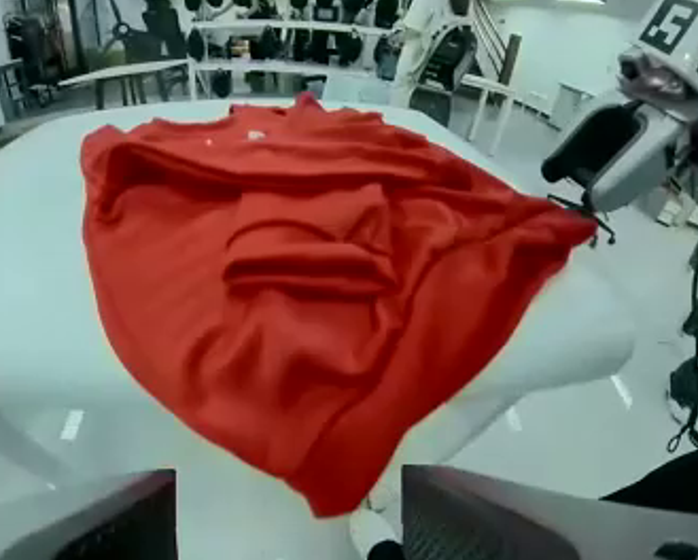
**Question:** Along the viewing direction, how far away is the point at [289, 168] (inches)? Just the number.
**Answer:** 9.7

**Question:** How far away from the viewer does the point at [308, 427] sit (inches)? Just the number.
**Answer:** 5.3

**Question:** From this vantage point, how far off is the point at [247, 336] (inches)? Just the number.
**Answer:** 5.8

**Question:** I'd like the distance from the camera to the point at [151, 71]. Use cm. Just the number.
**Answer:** 156.8

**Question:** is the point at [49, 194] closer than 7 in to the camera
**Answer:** No.

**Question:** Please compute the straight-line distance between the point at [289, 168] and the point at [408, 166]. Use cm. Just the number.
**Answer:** 10.9

